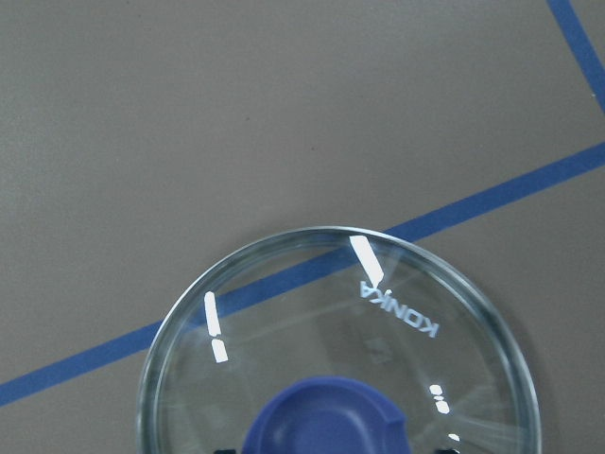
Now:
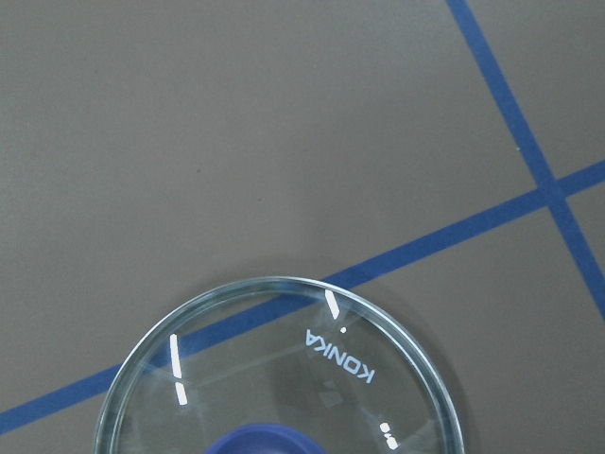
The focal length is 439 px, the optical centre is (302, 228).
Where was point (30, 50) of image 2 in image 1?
out of view
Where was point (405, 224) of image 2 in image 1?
[469, 175]
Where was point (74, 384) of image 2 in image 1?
[118, 340]
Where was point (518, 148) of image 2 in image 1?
[594, 94]
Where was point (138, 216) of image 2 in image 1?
[184, 165]
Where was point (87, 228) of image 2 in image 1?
[131, 178]
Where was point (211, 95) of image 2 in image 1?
[261, 38]
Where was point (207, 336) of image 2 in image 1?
[257, 291]
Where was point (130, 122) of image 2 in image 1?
[176, 67]
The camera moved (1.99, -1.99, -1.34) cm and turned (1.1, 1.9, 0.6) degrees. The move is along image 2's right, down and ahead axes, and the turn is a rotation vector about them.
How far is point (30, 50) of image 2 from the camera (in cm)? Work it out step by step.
In image 1: out of view, so can't triangulate
Estimated depth ≈ 24.7 cm
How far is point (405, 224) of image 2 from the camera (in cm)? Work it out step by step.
In image 1: (469, 175)
Lens distortion: small
Without the rotation = (469, 175) rotated by (-1.1, -1.9, -0.6) degrees = (452, 182)
Parallax in x = 452 − 405 = 47 px
Pixels from centre = 452 − 302 = 150 px
Depth = (focal length × move right − pixels from centre × move ahead) / parallax = (439 × 1.99 − 150 × (-1.34)) / 47 = (873.61 − (-201)) / 47 = 1074.61 / 47 = 22.9 cm
